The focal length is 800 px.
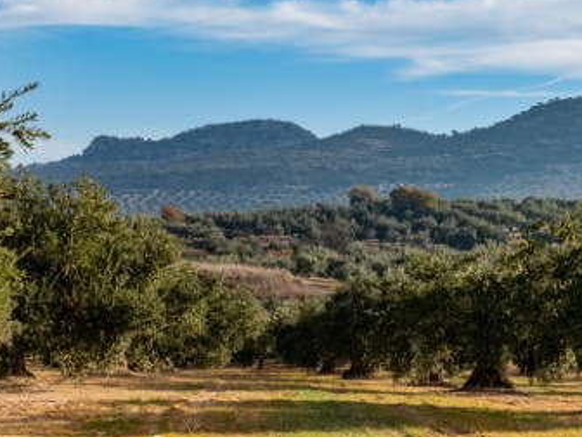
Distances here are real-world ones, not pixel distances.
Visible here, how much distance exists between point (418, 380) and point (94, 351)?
34.6m

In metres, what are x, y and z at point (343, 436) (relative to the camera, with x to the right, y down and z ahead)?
(2.27, 8.99, 33.84)

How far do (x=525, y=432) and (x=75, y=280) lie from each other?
29774mm

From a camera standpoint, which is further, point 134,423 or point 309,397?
point 309,397

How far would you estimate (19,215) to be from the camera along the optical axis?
5380cm

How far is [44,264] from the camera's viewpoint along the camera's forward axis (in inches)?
2059

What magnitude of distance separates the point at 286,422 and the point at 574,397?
2825 centimetres

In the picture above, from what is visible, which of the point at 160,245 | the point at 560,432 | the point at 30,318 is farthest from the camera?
the point at 160,245

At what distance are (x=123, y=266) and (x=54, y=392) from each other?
30.4 feet

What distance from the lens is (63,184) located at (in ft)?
183

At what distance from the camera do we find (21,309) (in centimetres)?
5014

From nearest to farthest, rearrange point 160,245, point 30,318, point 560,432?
point 560,432 → point 30,318 → point 160,245

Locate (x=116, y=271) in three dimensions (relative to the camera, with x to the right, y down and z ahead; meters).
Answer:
(-11.46, 3.42, 54.79)

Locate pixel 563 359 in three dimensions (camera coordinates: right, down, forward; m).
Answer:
(18.46, 9.53, 53.19)

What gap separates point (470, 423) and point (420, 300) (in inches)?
1277

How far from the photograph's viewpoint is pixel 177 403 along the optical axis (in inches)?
1941

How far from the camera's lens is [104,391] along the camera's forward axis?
5804cm

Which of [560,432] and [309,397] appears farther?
[309,397]

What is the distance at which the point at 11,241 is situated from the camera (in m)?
53.0

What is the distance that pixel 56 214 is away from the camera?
176 ft

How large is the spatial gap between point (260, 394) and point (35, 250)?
59.1ft

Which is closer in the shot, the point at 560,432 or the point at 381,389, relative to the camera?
the point at 560,432

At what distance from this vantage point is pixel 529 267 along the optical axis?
192 feet
